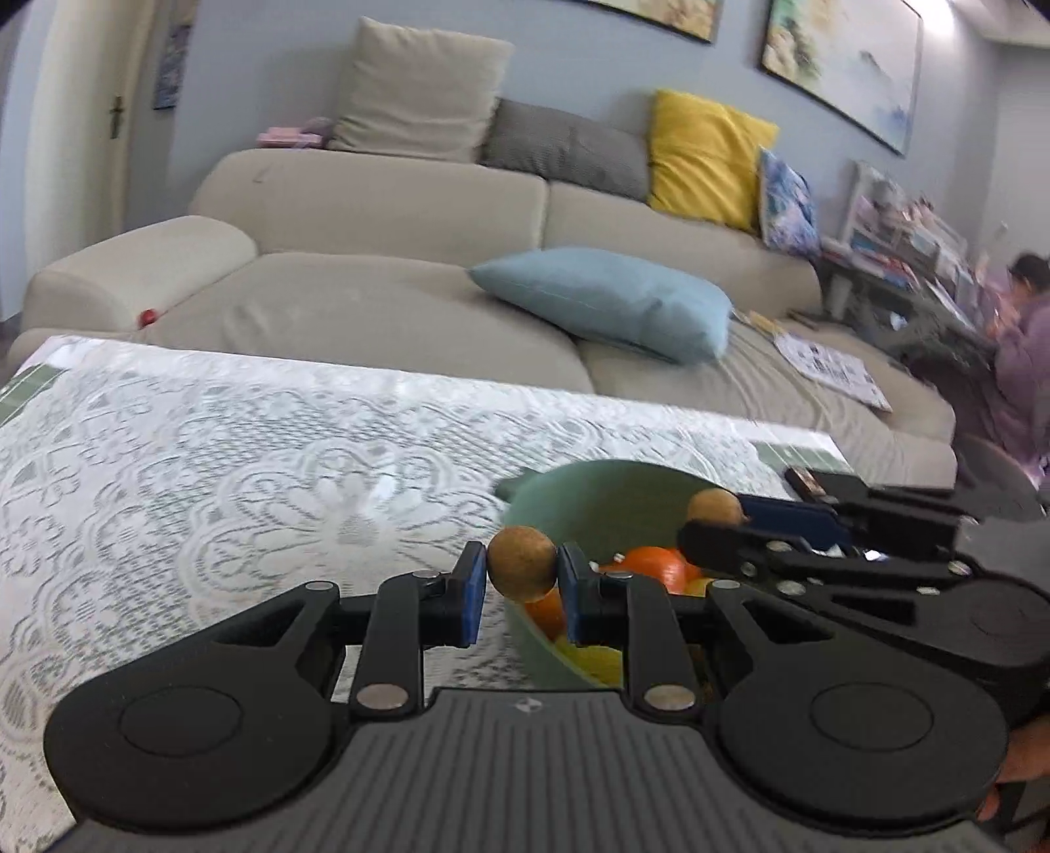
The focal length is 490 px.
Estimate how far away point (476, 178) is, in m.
1.160
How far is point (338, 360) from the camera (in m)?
0.574
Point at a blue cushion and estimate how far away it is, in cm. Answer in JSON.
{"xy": [632, 303], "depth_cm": 75.7}
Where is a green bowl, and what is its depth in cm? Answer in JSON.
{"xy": [610, 508], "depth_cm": 32.7}
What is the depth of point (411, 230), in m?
1.140
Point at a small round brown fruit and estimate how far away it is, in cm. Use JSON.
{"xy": [523, 558], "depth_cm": 14.6}
